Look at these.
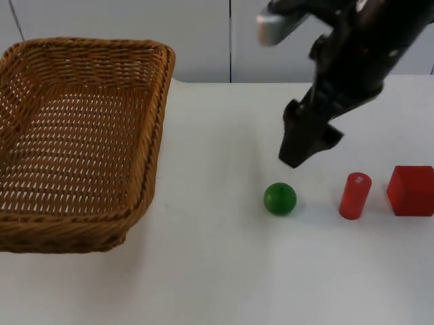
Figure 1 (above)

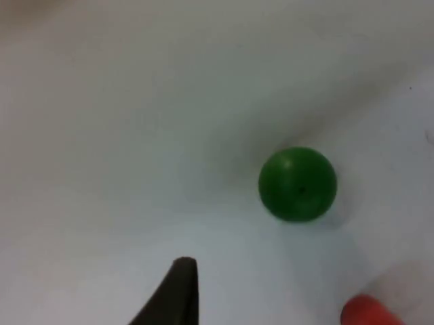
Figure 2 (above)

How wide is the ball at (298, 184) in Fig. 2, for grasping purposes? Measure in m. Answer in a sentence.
I'd put it at 0.042 m.
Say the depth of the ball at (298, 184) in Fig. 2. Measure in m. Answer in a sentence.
That's 0.217 m.
